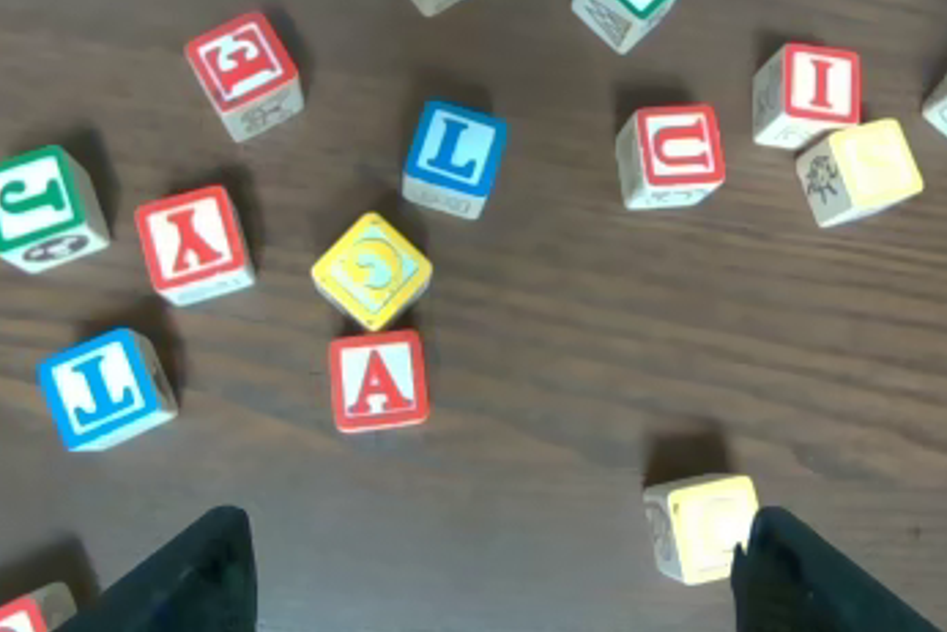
Please say if the plain yellow cube seen at 707,529 is on the left or right of the tool. Reply in plain English. -> Should be right.
What forward advance puts the fingertips level with the plain yellow cube seen at 707,529? Reply in plain English. -> Around 15.0 cm forward.
